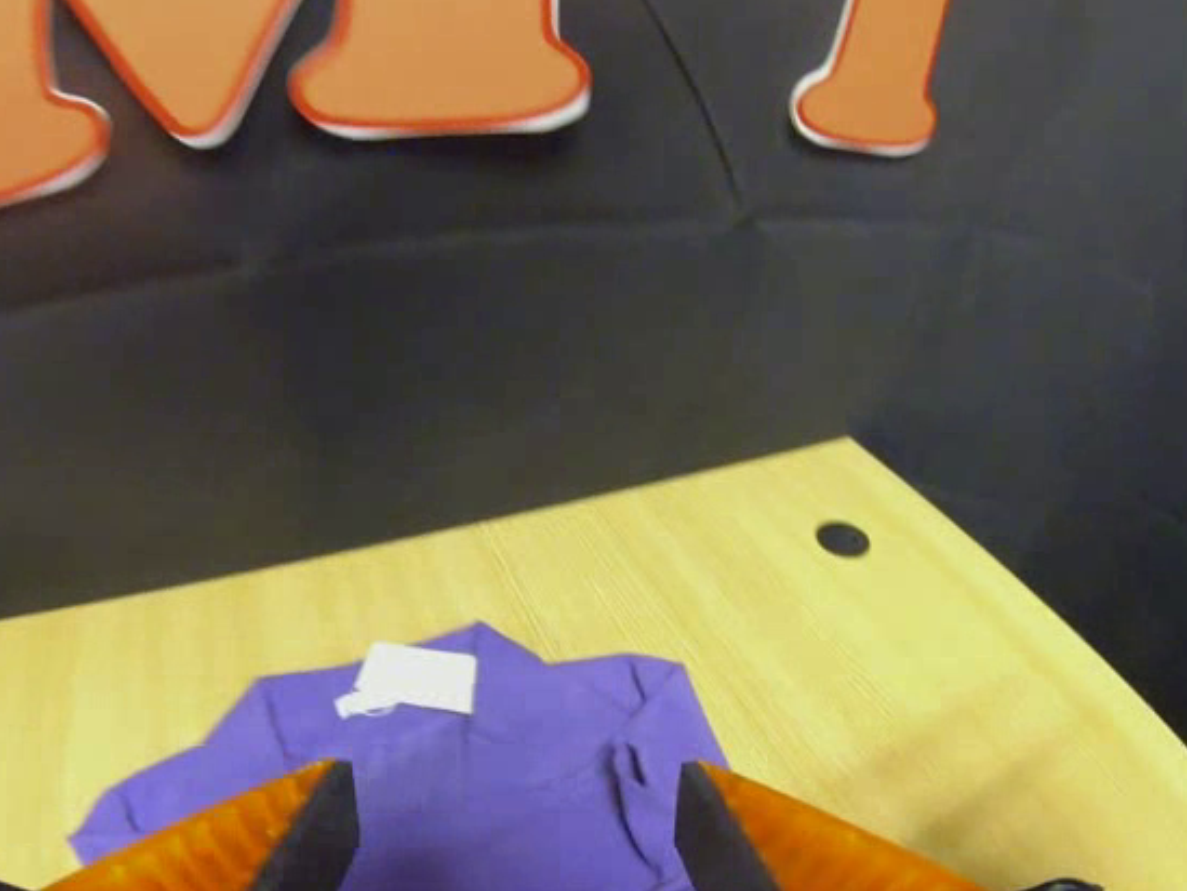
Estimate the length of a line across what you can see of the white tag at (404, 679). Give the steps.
Physical size ~ 9.4 cm
Edge pixels: (354, 681), (477, 677)
Size in the image = sqrt((477 - 354)**2 + (681 - 677)**2) = 123 px
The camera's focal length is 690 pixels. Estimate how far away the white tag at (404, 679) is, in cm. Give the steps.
Depth = focal length * physical size / size in the image = 690 * 9.4 / 123 = 52.7 cm
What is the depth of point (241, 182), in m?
0.315
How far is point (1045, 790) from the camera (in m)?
0.381
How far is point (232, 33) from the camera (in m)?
0.240
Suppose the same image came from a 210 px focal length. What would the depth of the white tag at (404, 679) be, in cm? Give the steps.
Depth = focal length * physical size / size in the image = 210 * 9.4 / 123 = 16.0 cm
